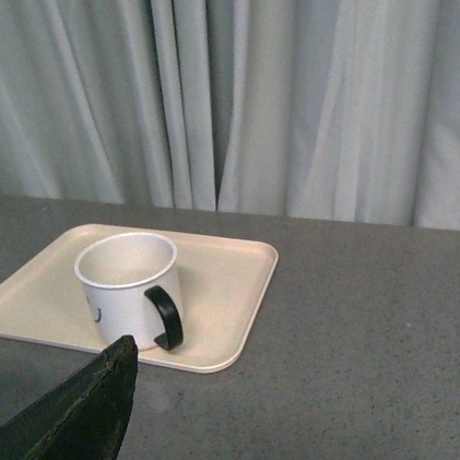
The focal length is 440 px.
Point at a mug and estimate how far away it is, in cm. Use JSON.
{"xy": [125, 270], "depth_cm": 45.8}
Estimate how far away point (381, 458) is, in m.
0.329
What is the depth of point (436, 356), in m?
0.418
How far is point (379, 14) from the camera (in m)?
0.491
